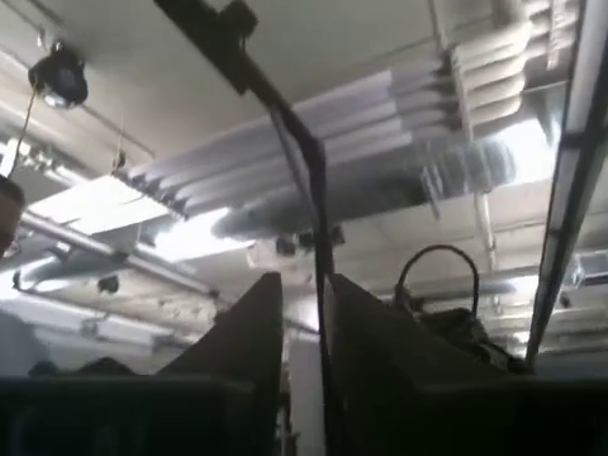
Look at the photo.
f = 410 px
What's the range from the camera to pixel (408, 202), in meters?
2.787 meters

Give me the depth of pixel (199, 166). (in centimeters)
263.8 centimeters

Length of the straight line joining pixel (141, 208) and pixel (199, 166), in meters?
0.664 meters

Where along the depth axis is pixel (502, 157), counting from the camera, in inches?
94.9 inches

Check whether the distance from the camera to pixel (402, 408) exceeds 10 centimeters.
No

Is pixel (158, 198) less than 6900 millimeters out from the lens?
Yes

